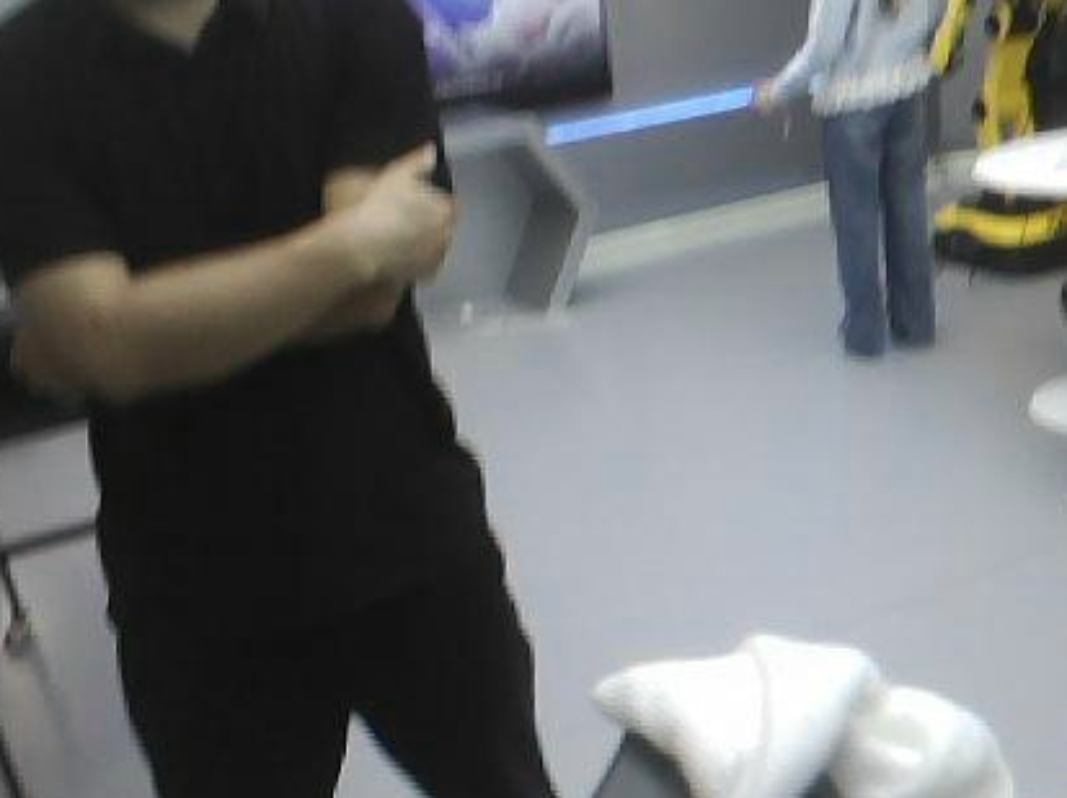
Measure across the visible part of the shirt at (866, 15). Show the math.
Actual size ≈ 37.5 cm
Edge pixels: (811, 11), (935, 22)
Size in pixels = √((935 - 811)² + (22 - 11)²) = 124 px
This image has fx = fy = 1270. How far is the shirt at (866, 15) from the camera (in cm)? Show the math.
Distance = focal length × actual size / size in pixels = 1270 × 37.5 / 124 = 384.1 cm
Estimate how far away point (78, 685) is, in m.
3.017
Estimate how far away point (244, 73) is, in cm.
109.5
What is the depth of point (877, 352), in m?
4.138
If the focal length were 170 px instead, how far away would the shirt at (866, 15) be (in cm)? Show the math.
Distance = focal length × actual size / size in pixels = 170 × 37.5 / 124 = 51.4 cm
